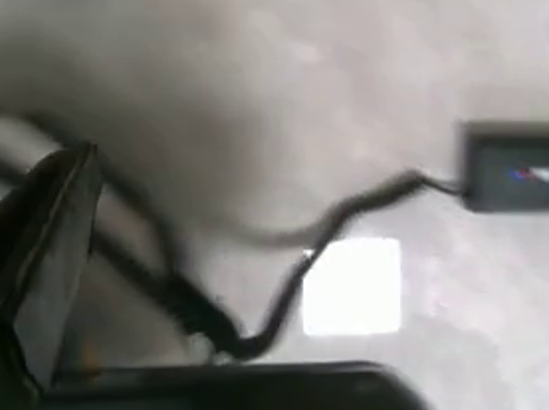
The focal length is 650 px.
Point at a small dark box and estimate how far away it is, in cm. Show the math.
Location: (530, 159)
Edge pixels: (543, 123), (543, 210)
Size in pixels = 210 - 123 = 87 px
True size ≈ 10.9 cm
Depth = focal length × true size / size in pixels = 650 × 10.9 / 87 = 81.4 cm
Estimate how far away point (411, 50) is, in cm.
78.5
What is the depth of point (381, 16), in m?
0.775
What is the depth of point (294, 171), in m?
0.807
